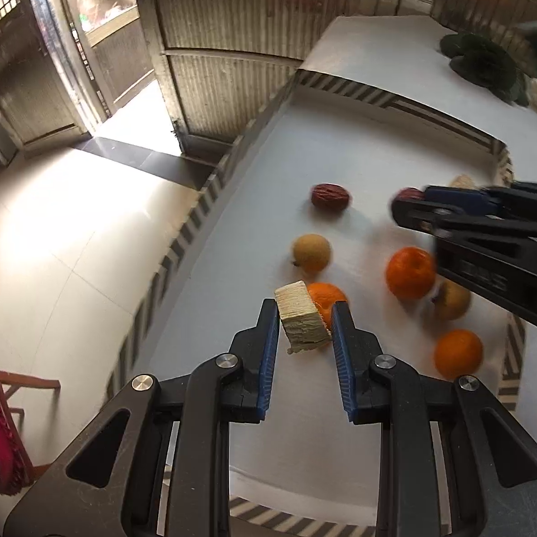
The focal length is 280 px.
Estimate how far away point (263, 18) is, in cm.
57.5
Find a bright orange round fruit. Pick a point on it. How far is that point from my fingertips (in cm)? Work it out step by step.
Where the fingertips would meet: at (303, 316), depth: about 13.1 cm
Bright orange round fruit: at (411, 267), depth: about 15.8 cm
Forward = object depth - fingertip depth = 15.8 - 13.1 = 2.7 cm
Right of the fingertips: about 6.4 cm
Down from the fingertips: about -2.0 cm
Total distance = sqrt(forward^2 + right^2 + down^2) = sqrt(2.7^2 + 6.4^2 + (-2.0)^2) = 7.2 cm
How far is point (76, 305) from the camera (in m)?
0.877
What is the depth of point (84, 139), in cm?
130.1
